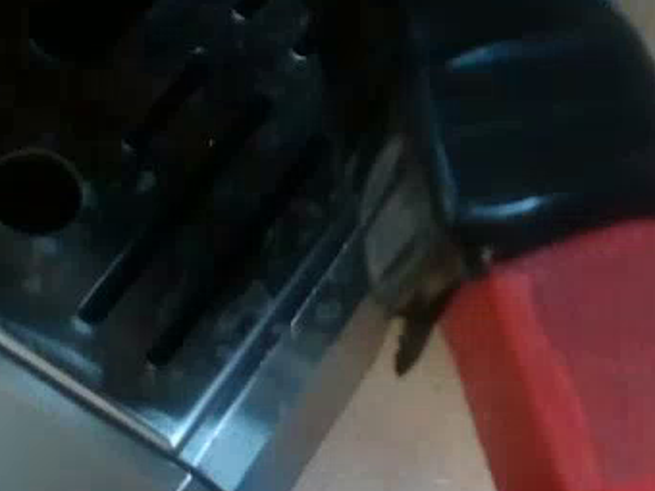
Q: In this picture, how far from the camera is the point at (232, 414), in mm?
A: 238 millimeters
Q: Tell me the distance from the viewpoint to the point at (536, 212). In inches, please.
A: 3.9 inches
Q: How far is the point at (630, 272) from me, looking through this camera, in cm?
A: 10.0 centimeters
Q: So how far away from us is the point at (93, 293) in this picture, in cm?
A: 24.1 centimeters
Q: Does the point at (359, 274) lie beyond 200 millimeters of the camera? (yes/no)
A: yes
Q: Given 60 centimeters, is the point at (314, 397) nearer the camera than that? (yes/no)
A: yes
